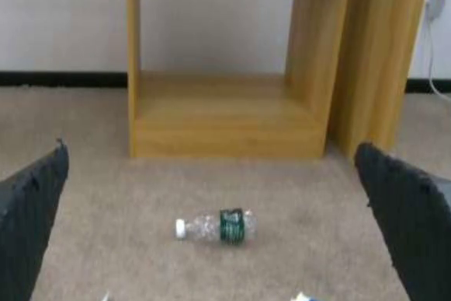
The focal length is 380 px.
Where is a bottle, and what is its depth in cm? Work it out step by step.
Location: (217, 226)
Edge pixels: (175, 226), (255, 226)
Apparent size = 255 - 175 = 80 px
Real size: about 17.5 cm
Depth = focal length * real size / apparent size = 380 * 17.5 / 80 = 83.1 cm
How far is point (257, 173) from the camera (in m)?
1.058
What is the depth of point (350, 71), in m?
1.098
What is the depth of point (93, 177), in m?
1.009
